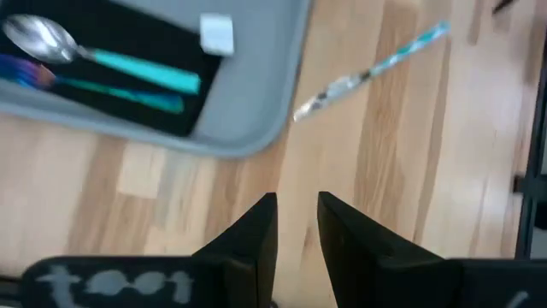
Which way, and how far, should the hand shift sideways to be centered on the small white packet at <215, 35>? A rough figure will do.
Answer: 78 millimetres left, approximately.
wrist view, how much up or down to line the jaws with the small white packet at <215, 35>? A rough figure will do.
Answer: 77 millimetres up in the tool frame.
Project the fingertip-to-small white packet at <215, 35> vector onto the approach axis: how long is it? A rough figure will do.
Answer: I'd say 237 millimetres.
